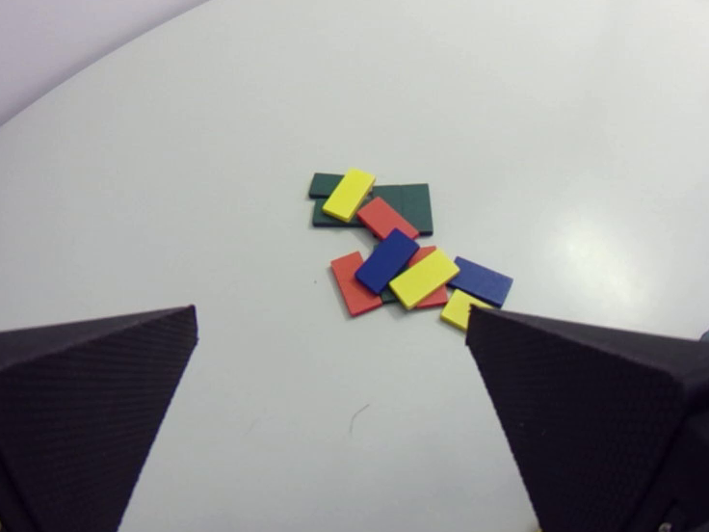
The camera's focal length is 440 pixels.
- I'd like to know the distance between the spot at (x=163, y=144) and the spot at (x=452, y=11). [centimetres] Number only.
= 35.2
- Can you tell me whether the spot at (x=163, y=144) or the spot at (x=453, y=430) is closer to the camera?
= spot at (x=453, y=430)
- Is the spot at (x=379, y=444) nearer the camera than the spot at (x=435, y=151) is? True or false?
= True
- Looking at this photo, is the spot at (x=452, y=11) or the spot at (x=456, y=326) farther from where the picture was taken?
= spot at (x=452, y=11)
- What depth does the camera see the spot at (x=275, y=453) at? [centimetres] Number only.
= 24.3
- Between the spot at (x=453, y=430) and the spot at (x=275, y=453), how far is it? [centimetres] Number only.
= 10.4
